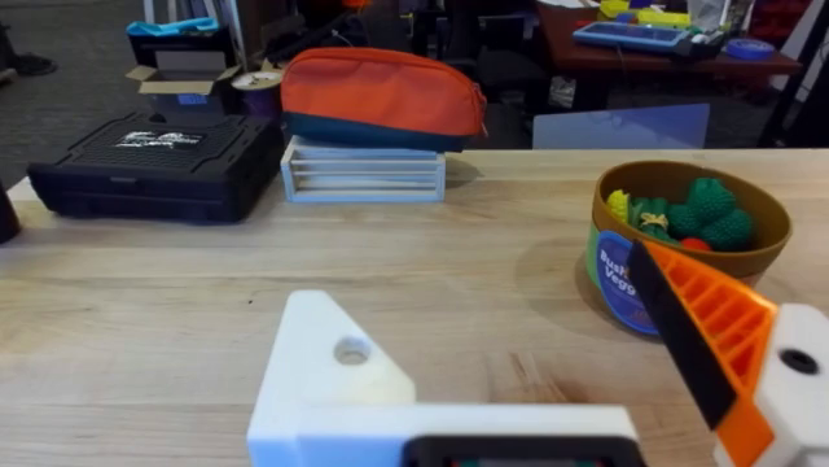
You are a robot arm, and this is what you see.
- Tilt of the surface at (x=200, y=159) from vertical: 90 degrees
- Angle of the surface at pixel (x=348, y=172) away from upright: 11 degrees
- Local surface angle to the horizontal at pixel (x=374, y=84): 64 degrees
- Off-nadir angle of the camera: 54 degrees
